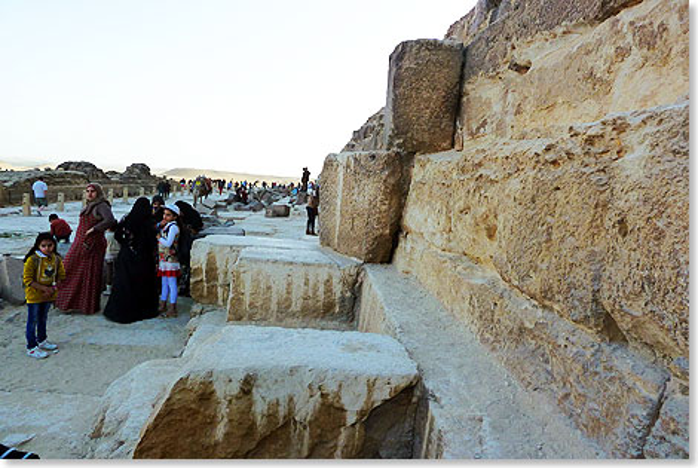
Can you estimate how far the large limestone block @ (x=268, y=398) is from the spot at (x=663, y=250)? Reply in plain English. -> From the spot at (x=663, y=250) to the large limestone block @ (x=268, y=398) it is 2.10 meters.
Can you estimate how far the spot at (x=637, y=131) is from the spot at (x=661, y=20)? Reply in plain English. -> From the spot at (x=661, y=20) to the spot at (x=637, y=131) it is 0.68 meters.
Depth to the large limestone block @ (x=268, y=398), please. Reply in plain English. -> The camera sees the large limestone block @ (x=268, y=398) at a depth of 3.08 meters.
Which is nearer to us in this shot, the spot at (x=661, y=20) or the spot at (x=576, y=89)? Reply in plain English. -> Of the spot at (x=661, y=20) and the spot at (x=576, y=89), the lower depth value goes to the spot at (x=661, y=20).
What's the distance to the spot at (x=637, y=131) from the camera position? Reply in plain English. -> Judging by eye, the spot at (x=637, y=131) is 2.67 meters from the camera.
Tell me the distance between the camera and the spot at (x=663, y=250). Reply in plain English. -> The range from the camera to the spot at (x=663, y=250) is 2.55 meters.
